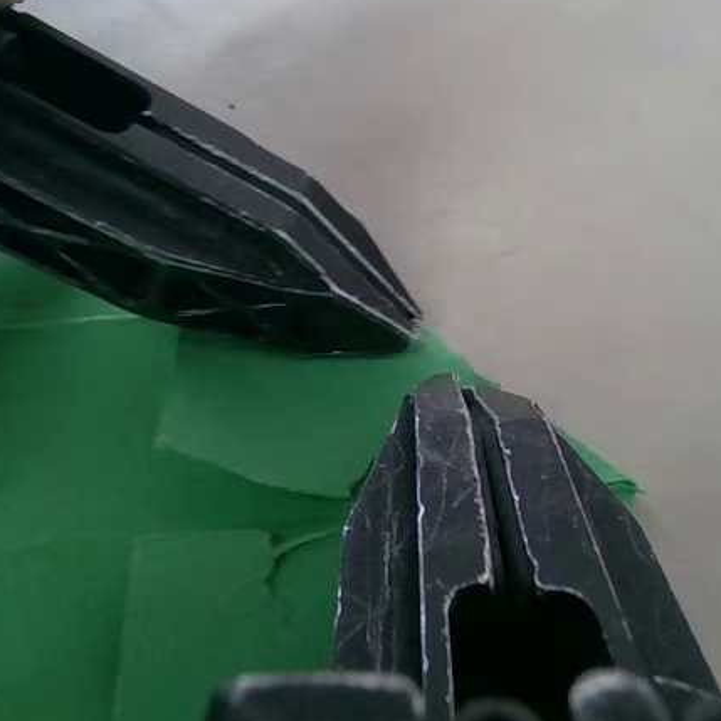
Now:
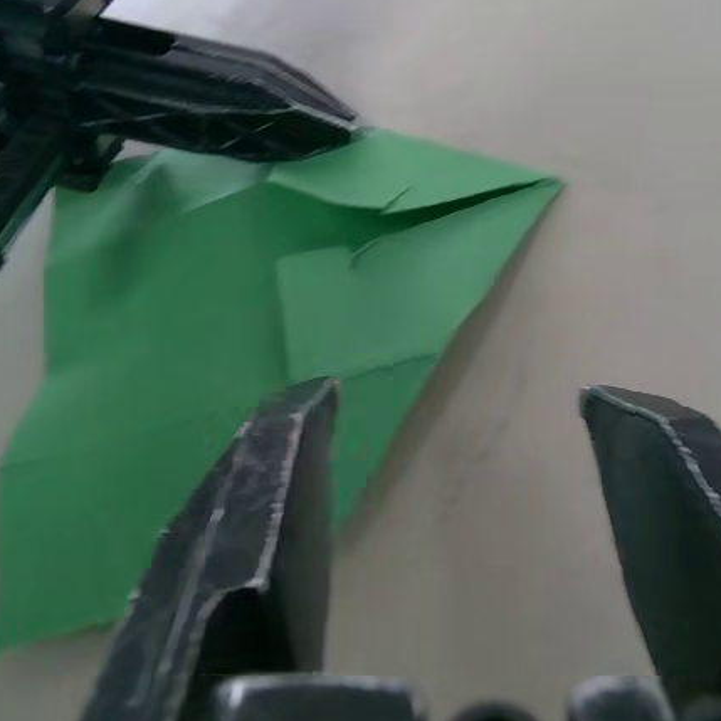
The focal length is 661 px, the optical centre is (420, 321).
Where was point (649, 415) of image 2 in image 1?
on the gripper
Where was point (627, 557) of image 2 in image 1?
on the gripper
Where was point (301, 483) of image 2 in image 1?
on the gripper
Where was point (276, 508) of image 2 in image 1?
on the gripper
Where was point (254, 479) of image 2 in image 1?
on the gripper
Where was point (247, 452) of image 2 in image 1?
on the gripper
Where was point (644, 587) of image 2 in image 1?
on the gripper
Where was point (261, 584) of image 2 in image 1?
on the gripper
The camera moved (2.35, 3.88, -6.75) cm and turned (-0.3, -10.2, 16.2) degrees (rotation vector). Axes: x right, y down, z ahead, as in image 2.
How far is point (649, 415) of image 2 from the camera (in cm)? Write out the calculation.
Match in image 1: it moves with the camera, so can't triangulate
Estimated depth ~ 8.0 cm
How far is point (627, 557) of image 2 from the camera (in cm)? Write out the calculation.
Match in image 1: it moves with the camera, so can't triangulate
Estimated depth ~ 8.6 cm
